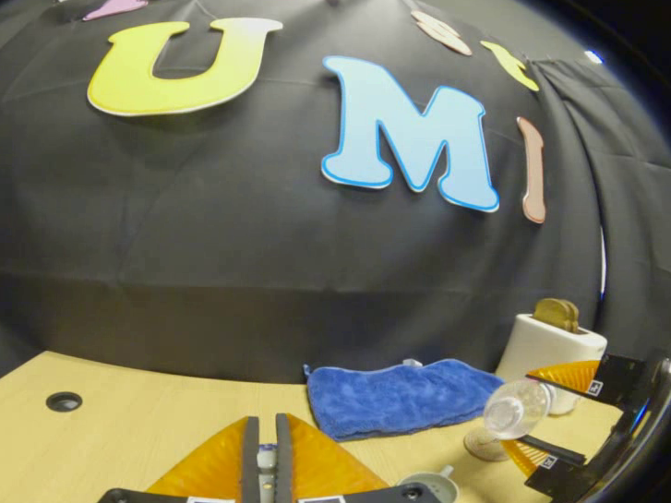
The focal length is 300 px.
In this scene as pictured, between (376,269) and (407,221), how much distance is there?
11.1 cm

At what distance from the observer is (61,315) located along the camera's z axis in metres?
0.32

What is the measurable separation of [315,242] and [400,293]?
0.603 feet

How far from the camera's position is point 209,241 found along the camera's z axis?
1.308 ft

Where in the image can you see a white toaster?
(545, 349)

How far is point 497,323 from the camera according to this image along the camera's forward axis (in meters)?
0.61

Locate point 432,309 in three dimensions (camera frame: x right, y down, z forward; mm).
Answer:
(189, 118, 535)

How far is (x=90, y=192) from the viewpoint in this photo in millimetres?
329

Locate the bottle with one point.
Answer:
[514,409]

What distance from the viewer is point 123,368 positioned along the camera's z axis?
1.228 ft

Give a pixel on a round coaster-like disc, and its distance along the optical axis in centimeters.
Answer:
[485, 446], 30.5 centimeters

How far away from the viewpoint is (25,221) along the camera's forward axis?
0.921 ft

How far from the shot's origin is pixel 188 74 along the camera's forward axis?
14.46 inches

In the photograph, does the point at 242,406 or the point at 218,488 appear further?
the point at 242,406

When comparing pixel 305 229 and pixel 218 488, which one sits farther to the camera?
pixel 305 229

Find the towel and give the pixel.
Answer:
[401,395]

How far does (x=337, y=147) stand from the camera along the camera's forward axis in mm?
463

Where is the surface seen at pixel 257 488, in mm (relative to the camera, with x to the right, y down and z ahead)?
(-18, 82, 60)

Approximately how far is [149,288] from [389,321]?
404 millimetres

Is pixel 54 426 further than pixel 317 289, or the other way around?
pixel 317 289

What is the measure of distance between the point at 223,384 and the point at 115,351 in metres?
0.20
